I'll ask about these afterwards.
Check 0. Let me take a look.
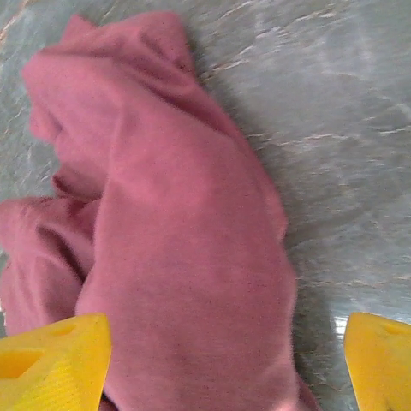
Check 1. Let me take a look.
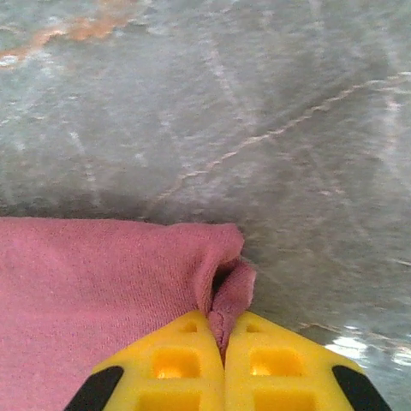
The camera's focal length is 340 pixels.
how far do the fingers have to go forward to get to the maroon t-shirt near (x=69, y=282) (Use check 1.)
Around 0.8 centimeters.
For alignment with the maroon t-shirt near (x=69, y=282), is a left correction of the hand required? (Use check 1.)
Yes.
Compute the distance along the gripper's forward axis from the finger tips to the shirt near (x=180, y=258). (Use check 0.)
Around 3.1 centimeters.
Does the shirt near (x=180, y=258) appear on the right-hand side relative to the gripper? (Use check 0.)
No.
